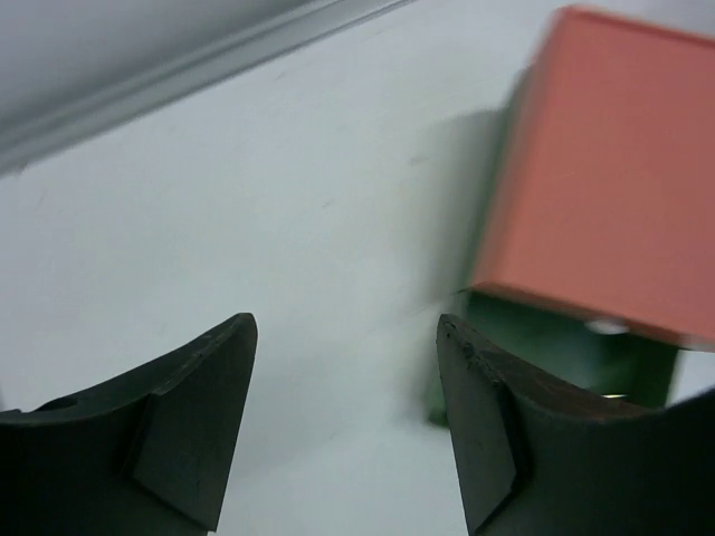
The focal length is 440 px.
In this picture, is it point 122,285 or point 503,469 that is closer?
point 503,469

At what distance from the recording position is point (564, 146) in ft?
0.959

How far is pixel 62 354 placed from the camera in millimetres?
431

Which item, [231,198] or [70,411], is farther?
[231,198]

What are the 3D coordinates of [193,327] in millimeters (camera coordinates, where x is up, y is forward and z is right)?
(-53, 428, -164)

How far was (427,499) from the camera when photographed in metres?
0.402

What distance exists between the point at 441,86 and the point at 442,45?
47 mm

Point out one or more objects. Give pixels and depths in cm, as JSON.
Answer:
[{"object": "boxes", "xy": [609, 168], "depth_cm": 29.1}]

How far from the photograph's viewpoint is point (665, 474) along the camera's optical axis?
0.138 ft

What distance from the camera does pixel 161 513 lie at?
82mm

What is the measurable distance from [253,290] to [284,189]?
0.352 ft

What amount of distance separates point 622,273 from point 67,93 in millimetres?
544

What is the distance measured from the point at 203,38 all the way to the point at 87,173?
189 millimetres

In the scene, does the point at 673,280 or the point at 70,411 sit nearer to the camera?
the point at 70,411

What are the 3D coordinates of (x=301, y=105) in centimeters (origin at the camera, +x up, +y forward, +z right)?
(17.6, 45.4, -6.2)

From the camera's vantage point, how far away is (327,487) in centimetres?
40.5

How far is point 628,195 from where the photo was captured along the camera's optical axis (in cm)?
28.8

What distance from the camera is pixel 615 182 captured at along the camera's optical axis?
28.9 cm
